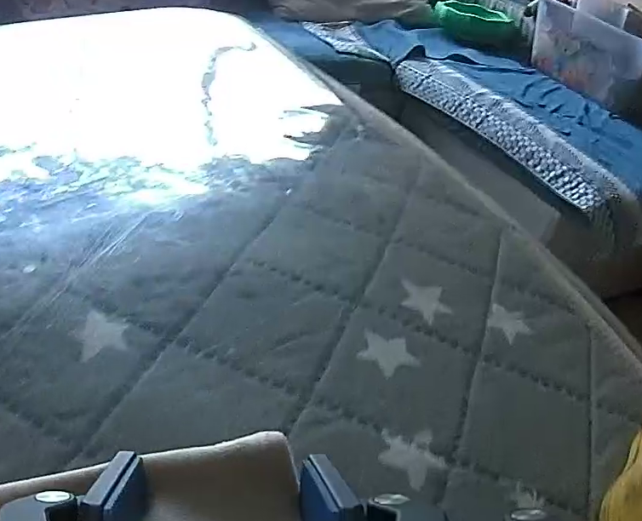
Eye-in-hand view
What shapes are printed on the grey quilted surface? Pale stars
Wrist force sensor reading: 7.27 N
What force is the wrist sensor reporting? 7.27 N
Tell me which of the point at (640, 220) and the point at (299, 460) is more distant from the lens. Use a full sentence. Looking at the point at (640, 220) and the point at (299, 460), the one further back is the point at (640, 220).
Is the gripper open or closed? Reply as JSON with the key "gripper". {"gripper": "open"}
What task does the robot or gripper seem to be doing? Apparently handling a beige item
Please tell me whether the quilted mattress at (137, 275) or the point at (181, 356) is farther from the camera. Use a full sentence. In this photo, of the quilted mattress at (137, 275) and the point at (181, 356), the more distant one is the quilted mattress at (137, 275).
